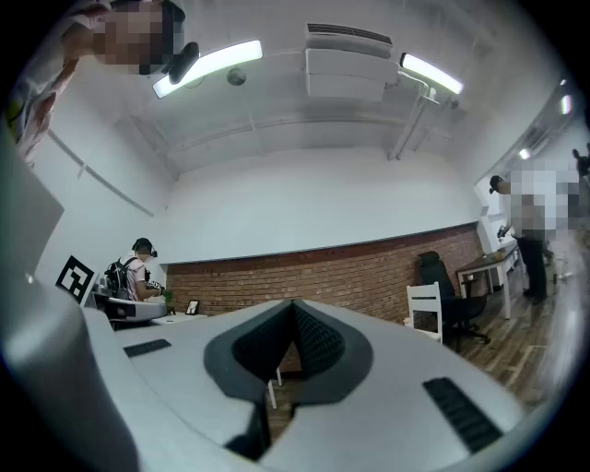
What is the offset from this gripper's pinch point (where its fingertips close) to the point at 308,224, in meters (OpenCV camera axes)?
(0.143, -0.148, 1.474)

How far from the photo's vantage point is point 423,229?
1457 mm

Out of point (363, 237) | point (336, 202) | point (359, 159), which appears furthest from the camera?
point (359, 159)

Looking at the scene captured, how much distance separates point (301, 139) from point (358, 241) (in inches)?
67.93

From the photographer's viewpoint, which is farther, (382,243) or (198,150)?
(198,150)

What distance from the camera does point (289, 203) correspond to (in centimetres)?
169.3

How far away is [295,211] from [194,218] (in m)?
1.444

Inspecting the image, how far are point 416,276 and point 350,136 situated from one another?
225.2 centimetres

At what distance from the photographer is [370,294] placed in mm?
1368

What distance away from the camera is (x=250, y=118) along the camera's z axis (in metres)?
1.434

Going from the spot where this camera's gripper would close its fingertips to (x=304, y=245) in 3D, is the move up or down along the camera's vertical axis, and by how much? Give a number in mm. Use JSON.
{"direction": "down", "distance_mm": 87}

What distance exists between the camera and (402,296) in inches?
51.65

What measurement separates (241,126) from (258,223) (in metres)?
1.466

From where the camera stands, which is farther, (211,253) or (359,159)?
(359,159)

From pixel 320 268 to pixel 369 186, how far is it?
1.288 metres

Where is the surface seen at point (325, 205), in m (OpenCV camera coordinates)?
(0.359, -0.339, 1.659)

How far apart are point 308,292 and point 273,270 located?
0.464 metres

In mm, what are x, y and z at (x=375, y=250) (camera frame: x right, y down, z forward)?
(962, 213, 1547)

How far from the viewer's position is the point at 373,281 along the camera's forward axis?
141.6 cm

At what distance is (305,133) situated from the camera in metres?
1.834

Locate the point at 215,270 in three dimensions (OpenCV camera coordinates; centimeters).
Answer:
(-102.2, 47.6, 156.8)

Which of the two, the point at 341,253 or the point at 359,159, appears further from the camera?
the point at 359,159

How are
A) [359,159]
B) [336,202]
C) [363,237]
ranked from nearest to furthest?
1. [363,237]
2. [336,202]
3. [359,159]

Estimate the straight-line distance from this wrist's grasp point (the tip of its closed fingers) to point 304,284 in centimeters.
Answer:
145.8

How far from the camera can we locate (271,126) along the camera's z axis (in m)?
1.692

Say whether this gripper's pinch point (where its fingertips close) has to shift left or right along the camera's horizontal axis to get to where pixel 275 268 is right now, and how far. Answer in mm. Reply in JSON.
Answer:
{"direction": "left", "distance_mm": 238}

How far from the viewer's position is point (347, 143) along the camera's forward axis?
201.9cm
